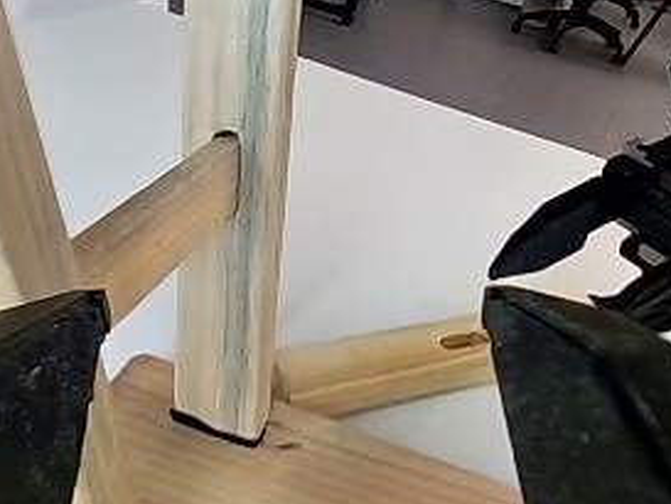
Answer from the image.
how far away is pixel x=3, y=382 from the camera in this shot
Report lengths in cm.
Somewhere near 7.0cm.
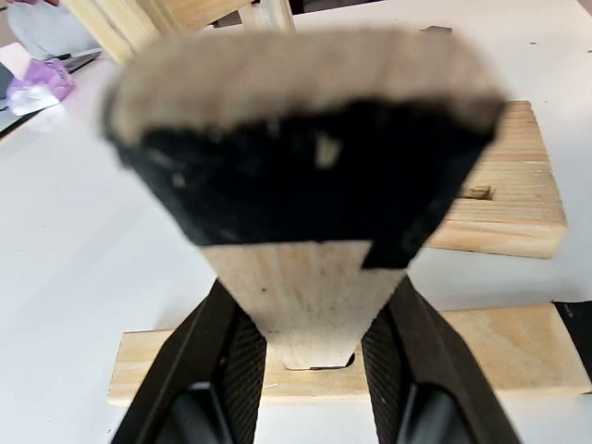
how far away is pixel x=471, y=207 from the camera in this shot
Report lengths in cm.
Somewhere near 16.9cm.
